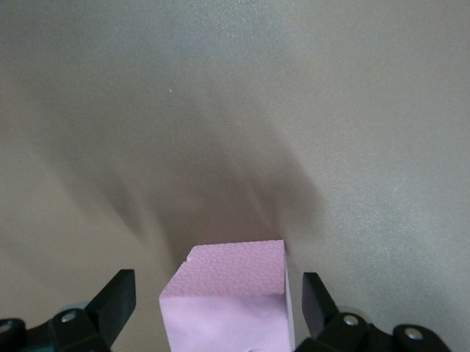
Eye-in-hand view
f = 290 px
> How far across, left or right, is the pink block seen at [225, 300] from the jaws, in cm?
0.5 cm right.
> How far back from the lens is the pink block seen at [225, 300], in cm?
Approximately 12.9 cm.
